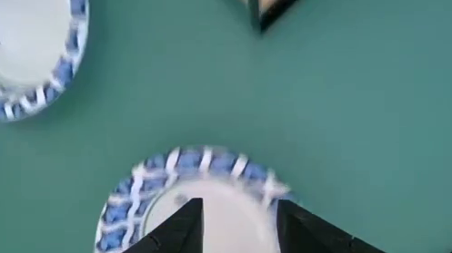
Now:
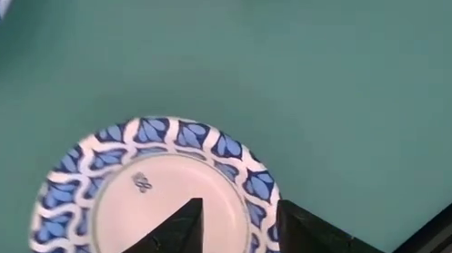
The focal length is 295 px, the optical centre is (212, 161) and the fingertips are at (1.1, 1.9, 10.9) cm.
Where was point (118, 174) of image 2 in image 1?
[162, 196]
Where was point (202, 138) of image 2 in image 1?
[231, 165]
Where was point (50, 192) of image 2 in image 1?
[109, 211]
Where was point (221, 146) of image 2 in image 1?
[248, 171]
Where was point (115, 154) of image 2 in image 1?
[160, 180]
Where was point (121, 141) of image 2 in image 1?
[164, 169]
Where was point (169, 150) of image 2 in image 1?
[204, 176]
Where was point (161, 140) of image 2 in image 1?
[197, 167]
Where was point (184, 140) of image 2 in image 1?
[216, 167]
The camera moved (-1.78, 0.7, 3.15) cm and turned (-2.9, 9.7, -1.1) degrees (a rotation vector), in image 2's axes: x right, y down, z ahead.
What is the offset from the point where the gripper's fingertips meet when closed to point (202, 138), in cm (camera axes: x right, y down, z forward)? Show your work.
Same point in image 1: (231, 165)
Lens distortion: small
Corrected for the turn = (231, 165) rotated by (2.9, -9.7, 1.1) degrees = (181, 150)
Parallax in x = 181 - 202 = -21 px
Pixels from centre = 181 - 212 = -31 px
Depth = (focal length × move right - pixels from centre × move ahead) / parallax = (295 × (-1.78) - (-31) × 3.15) / (-21) = (-525.1 - (-97.65)) / (-21) = -427.45 / (-21) = 20.4 cm
Right of the camera = (x - centre x) × depth / focal length = (202 - 212) × 20.4 / 295 = -0.7 cm
Down from the camera = (y - centre y) × depth / focal length = (138 - 161) × 20.4 / 295 = -1.6 cm
Offset = (right, down, depth) - fingertips = (-0.7, -1.6, 20.4) - (1.1, 1.9, 10.9) = (-1.8, -3.5, 9.5) cm
Between the fingers? no
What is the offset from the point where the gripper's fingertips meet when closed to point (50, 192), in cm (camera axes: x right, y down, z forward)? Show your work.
Same point in image 1: (109, 211)
Lens distortion: small
Corrected for the turn = (109, 211) rotated by (2.9, -9.7, 1.1) degrees = (49, 196)
Parallax in y = 196 - 192 = 4 px, too small to triangulate
Depth ≈ 20.3 cm
Right of the camera ≈ -11.3 cm
Down from the camera ≈ 2.2 cm
Offset = (right, down, depth) - fingertips = (-11.3, 2.2, 20.3) - (1.1, 1.9, 10.9) = (-12.4, 0.3, 9.4) cm
Between the fingers? no
